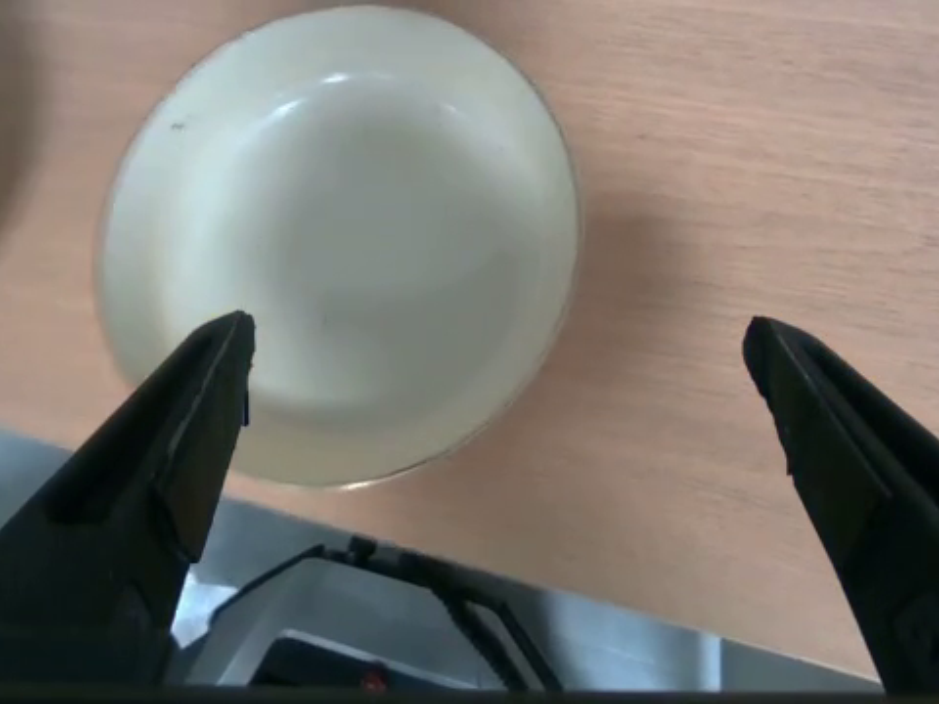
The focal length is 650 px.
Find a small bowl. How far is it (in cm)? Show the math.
Location: (341, 235)
Opposite edges: (169, 95), (520, 392)
Size in pixels = sqrt((520 - 169)^2 + (392 - 95)^2) = 460 px
Real size ≈ 14.3 cm
Depth = focal length * real size / size in pixels = 650 * 14.3 / 460 = 20.2 cm
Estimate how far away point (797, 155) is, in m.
0.194
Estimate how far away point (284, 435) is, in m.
0.188
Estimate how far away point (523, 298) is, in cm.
19.1
